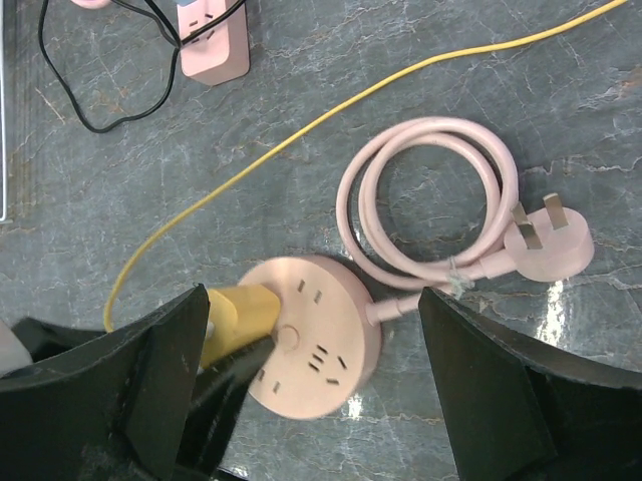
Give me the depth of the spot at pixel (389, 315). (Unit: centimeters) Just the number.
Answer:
22.8
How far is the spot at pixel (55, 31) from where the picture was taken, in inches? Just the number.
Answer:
15.6
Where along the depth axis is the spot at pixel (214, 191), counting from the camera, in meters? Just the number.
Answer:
0.305
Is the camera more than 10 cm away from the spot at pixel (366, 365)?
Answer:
Yes
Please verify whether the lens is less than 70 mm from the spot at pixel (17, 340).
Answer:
No
